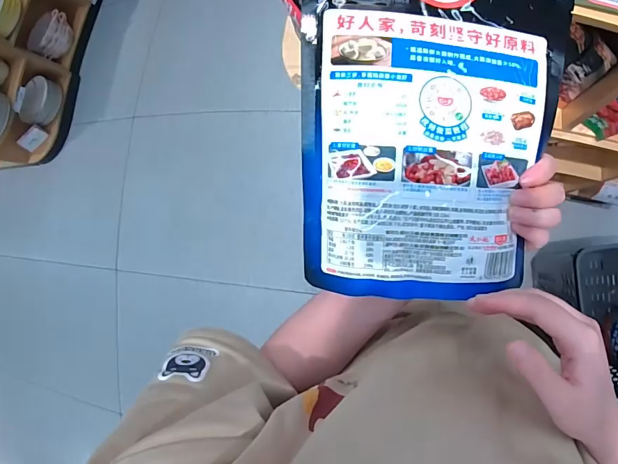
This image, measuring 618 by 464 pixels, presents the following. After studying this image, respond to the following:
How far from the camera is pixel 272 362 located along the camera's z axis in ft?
1.154

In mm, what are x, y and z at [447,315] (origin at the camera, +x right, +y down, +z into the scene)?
(122, 73, 360)

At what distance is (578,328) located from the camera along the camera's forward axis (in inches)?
8.57

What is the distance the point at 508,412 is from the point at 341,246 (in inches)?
6.63

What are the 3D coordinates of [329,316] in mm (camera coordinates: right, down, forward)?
(17, 69, 350)

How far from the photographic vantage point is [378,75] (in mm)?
262

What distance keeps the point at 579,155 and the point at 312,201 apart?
0.900m

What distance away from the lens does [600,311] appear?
1147 millimetres

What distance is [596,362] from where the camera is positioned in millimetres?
207

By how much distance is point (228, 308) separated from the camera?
1.590 metres

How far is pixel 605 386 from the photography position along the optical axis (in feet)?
0.671

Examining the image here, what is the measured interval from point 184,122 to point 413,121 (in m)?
1.552

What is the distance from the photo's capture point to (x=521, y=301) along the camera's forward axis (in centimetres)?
23.7

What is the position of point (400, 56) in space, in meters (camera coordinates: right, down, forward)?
(0.055, -0.116, 0.259)

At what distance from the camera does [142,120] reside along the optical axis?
1687mm
